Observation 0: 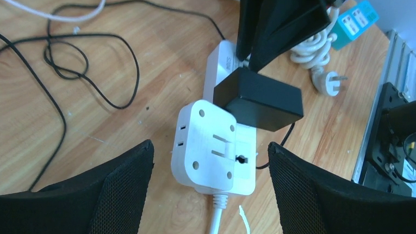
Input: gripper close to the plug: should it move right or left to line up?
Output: right
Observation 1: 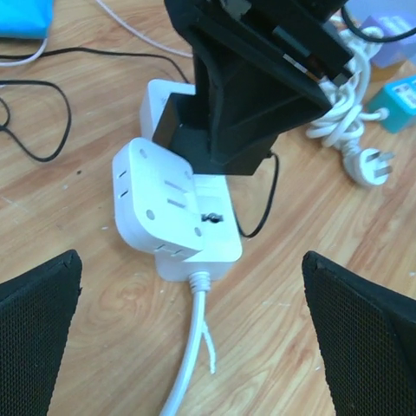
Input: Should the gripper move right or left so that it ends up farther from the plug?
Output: left
